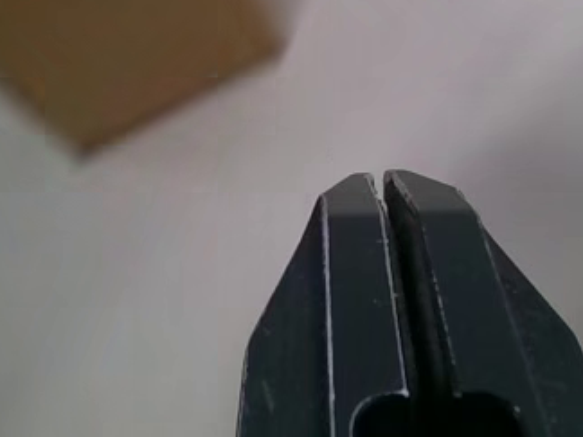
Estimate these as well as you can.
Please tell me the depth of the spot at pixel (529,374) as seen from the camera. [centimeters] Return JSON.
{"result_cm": 6}
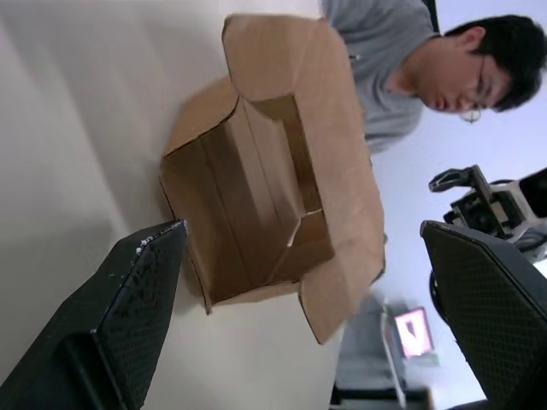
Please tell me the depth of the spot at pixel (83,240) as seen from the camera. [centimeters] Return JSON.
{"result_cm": 9}
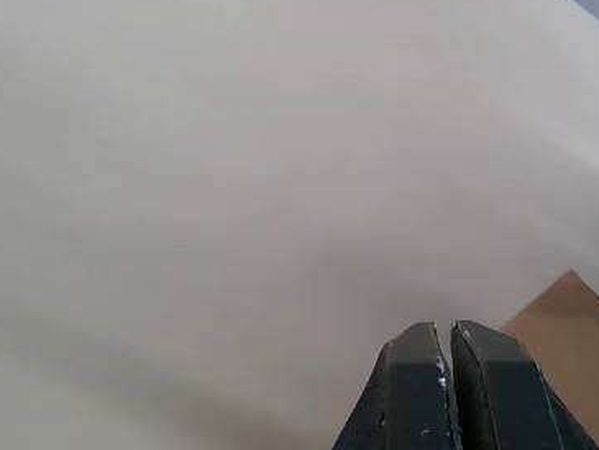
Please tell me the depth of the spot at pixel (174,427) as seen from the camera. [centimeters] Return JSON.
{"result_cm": 14}
